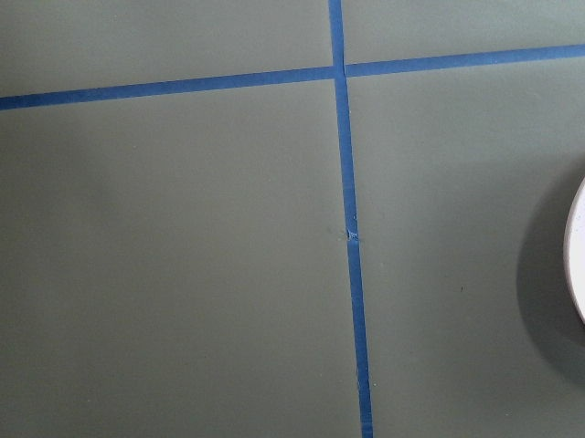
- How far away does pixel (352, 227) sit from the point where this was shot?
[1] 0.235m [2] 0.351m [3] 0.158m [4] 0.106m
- 2
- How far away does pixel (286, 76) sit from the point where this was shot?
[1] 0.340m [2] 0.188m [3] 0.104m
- 1
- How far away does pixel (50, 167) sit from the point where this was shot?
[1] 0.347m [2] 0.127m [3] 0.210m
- 1
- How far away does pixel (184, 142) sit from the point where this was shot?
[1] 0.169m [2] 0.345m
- 2
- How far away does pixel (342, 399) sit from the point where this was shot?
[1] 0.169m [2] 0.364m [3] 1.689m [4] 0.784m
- 2
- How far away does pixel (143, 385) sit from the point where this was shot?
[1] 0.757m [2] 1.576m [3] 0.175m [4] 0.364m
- 4
